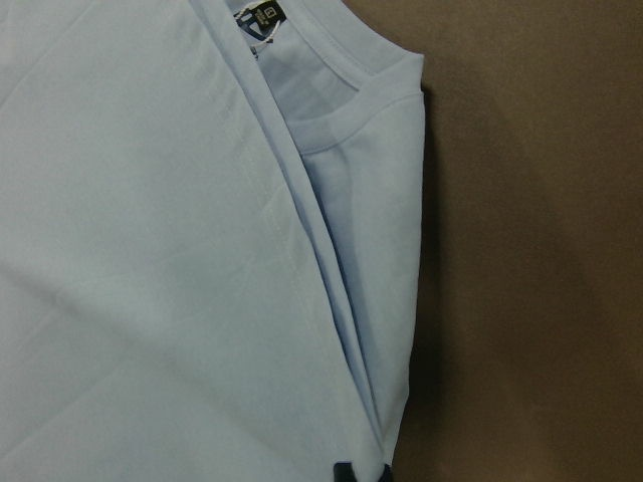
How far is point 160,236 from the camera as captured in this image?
25.3 centimetres

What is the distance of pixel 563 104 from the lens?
0.18 m

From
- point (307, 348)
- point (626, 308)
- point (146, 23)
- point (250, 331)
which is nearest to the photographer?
point (626, 308)

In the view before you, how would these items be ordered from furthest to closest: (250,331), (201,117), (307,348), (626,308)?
(201,117)
(250,331)
(307,348)
(626,308)

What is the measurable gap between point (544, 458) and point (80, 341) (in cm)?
24.1

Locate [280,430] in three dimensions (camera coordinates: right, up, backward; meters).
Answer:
(-0.018, -0.081, -0.197)

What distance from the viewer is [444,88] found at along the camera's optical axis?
20.3 cm

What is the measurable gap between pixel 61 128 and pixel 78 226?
7.1cm

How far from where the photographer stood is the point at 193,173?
250 millimetres

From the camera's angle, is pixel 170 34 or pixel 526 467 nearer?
pixel 526 467

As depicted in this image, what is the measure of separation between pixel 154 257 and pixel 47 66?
0.17m

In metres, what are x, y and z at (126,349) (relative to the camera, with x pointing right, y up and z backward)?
(-0.106, -0.059, -0.249)

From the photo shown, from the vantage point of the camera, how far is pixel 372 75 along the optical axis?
21.2 cm

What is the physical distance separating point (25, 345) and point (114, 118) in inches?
5.92

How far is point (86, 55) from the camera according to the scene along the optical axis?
0.30 metres

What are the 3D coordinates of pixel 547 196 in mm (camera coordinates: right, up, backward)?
(87, 17, -181)

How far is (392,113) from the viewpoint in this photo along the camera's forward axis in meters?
0.20

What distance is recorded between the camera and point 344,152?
0.21 metres

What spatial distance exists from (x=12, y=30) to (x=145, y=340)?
10.21 inches

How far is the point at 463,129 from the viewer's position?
198mm

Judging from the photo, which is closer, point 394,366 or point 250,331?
point 394,366

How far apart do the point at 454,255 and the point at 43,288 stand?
244 millimetres

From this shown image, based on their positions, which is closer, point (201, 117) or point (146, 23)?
point (201, 117)
